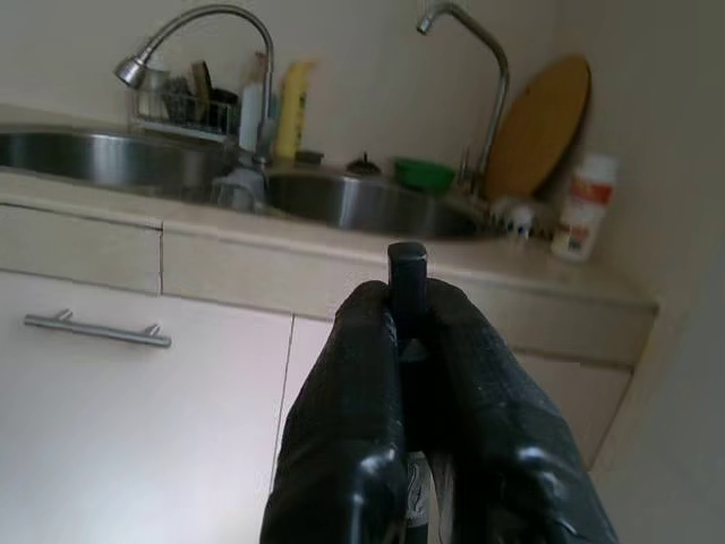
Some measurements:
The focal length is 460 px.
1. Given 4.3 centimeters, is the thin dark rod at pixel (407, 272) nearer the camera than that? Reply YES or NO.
NO
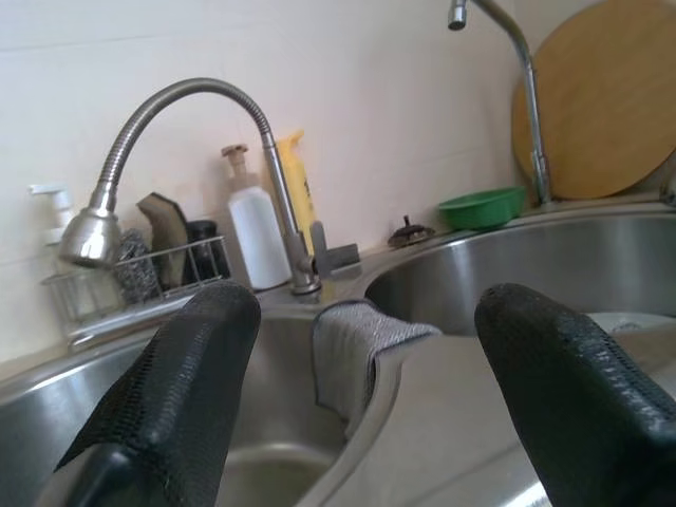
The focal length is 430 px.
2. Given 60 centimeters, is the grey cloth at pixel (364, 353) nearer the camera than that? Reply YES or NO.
YES
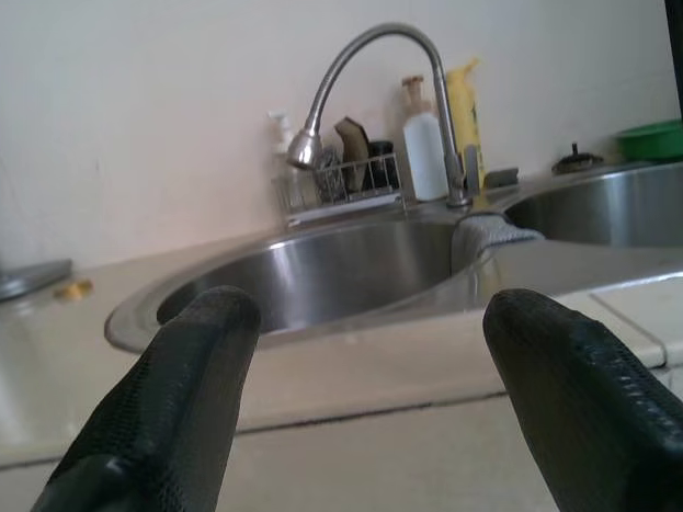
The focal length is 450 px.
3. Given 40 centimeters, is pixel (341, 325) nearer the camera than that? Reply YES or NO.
YES
